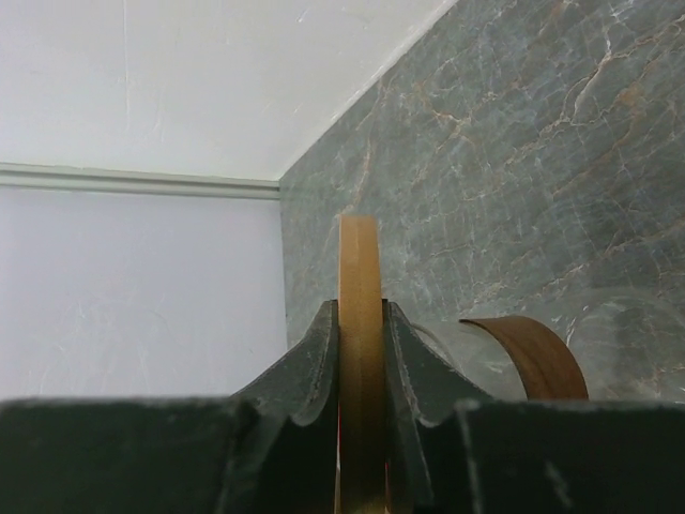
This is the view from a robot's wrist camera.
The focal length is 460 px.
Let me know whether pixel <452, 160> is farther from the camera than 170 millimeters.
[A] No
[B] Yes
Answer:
[B]
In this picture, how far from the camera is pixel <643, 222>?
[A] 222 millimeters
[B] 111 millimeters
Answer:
[A]
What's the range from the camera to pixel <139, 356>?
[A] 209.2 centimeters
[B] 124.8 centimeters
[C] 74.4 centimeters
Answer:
[C]
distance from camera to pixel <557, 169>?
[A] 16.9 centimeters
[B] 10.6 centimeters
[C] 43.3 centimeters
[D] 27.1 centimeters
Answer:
[D]
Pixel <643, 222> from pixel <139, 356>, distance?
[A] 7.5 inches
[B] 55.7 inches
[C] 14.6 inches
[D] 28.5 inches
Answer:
[D]
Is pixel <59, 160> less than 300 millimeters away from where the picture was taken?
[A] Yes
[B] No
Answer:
[B]
